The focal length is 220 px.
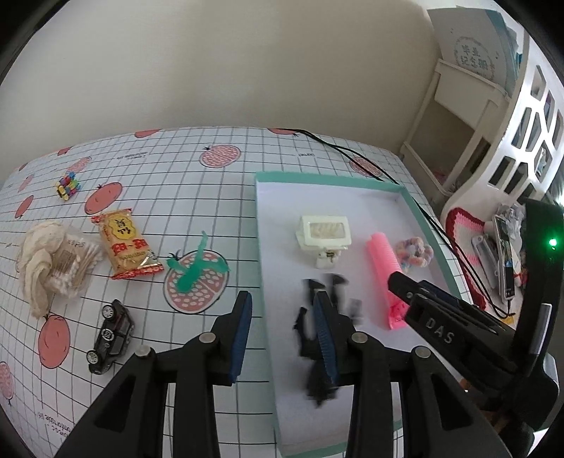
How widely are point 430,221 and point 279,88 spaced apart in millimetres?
411

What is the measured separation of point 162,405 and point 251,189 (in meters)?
0.26

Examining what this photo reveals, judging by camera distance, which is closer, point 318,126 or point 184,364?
point 184,364

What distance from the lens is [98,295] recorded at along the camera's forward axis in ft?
0.54

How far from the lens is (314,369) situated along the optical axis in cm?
16.1

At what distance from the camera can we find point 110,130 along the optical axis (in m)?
0.39

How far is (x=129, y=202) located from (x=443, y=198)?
1.895 ft

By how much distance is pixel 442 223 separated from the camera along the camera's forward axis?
312 mm

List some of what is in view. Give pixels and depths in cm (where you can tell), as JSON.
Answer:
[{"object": "pink hair roller", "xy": [382, 267], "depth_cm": 20.9}, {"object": "cream scrunchie", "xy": [46, 260]}, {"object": "snack packet", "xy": [123, 243], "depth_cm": 17.2}, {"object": "teal-rimmed white tray", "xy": [266, 274]}, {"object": "pastel scrunchie", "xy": [414, 252], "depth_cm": 21.7}, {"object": "green hair clip", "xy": [196, 269], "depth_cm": 18.7}]

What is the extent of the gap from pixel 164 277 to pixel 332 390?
0.19 meters

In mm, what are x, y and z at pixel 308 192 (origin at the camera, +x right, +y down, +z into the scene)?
(37, -66, 282)

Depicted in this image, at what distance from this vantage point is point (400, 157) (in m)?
0.51

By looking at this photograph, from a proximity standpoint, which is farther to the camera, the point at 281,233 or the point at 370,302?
the point at 281,233

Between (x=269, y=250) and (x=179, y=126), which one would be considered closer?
(x=269, y=250)

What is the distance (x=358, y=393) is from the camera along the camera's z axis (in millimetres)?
53

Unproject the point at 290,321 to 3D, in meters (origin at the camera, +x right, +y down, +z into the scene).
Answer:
(0.009, 0.070, 0.185)

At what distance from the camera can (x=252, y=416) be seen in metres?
0.13

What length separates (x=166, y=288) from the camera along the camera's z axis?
18.6 cm
